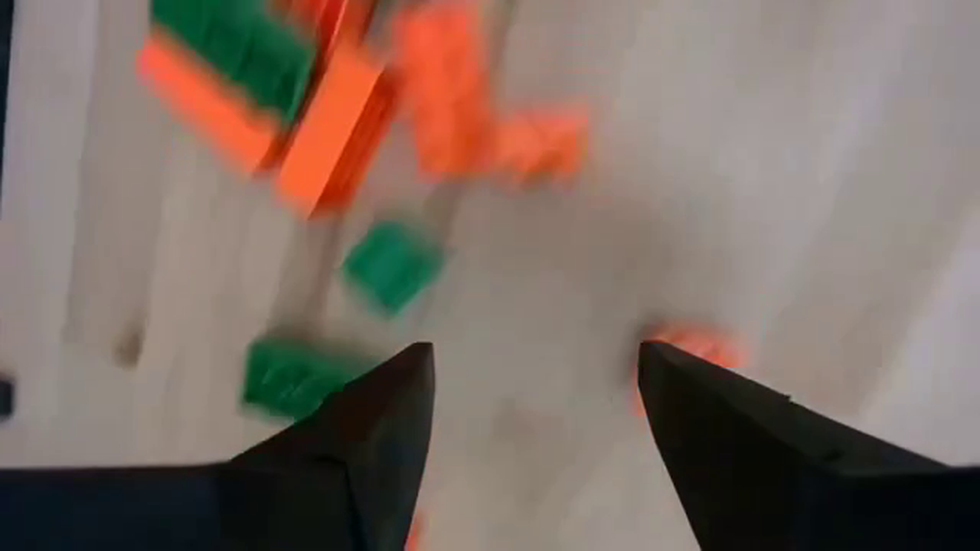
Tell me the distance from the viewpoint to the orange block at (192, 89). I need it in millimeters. That's 194 millimeters.
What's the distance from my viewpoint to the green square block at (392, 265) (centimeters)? Somewhere near 20.7 centimeters.
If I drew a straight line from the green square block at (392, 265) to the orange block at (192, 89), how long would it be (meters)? About 0.105 meters apart.
